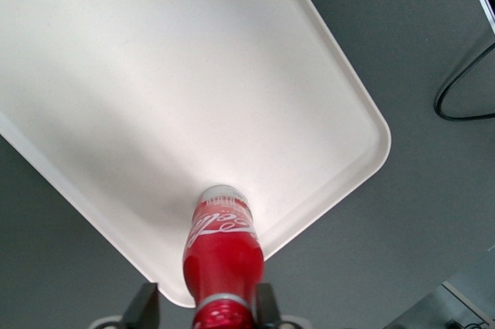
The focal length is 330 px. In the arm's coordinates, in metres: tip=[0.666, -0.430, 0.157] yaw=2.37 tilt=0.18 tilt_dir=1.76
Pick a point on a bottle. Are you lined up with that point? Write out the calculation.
Bottle: pixel (223, 254)
Spot straight below the gripper: (202, 299)
Gap right in the picture ~ 0.014 m
Gap up in the picture ~ 0.013 m
Picture right, in the arm's axes = (cos(yaw), sin(yaw)) = (cos(2.37), sin(2.37)) = (-0.717, 0.697)
Picture up, in the arm's axes = (-sin(yaw), cos(yaw)) = (-0.697, -0.717)
Move = gap right * picture right + gap up * picture up = 0.014 * (-0.717, 0.697) + 0.013 * (-0.697, -0.717) = (-0.019, 0.000) m
New position = tip + move = (0.666, -0.430) + (-0.019, 0.000) = (0.647, -0.430) m
Distance to move = sqrt((-0.019)**2 + 0.000**2) = 0.019 m
Lined up (within 0.02 m)? 0.019 < 0.02, so yes
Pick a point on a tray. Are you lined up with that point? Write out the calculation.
Tray: pixel (145, 92)
Spot straight below the gripper: (202, 299)
Gap right in the picture ~ -0.030 m
Gap up in the picture ~ 0.100 m
Picture right, in the arm's axes = (cos(yaw), sin(yaw)) = (cos(2.37), sin(2.37)) = (-0.717, 0.697)
Picture up, in the arm's axes = (-sin(yaw), cos(yaw)) = (-0.697, -0.717)
Move = gap right * picture right + gap up * picture up = -0.030 * (-0.717, 0.697) + 0.100 * (-0.697, -0.717) = (-0.048, -0.093) m
New position = tip + move = (0.666, -0.430) + (-0.048, -0.093) = (0.618, -0.523) m
Distance to move = sqrt((-0.048)**2 + (-0.093)**2) = 0.105 m
Lined up (within 0.02 m)? 0.105 >= 0.02, so no
